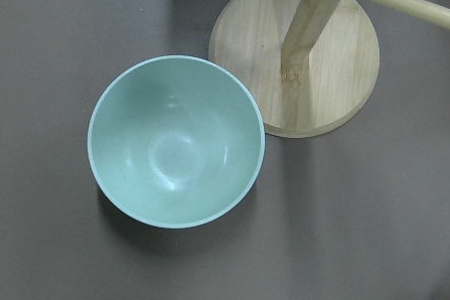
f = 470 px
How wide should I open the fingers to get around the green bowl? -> 0.133 meters
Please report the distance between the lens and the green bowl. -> 0.401 meters
